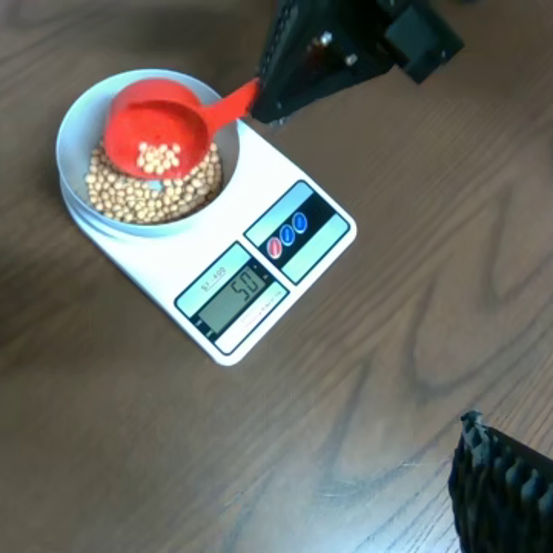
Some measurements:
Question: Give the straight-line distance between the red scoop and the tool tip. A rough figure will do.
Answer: About 239 millimeters from the red scoop.

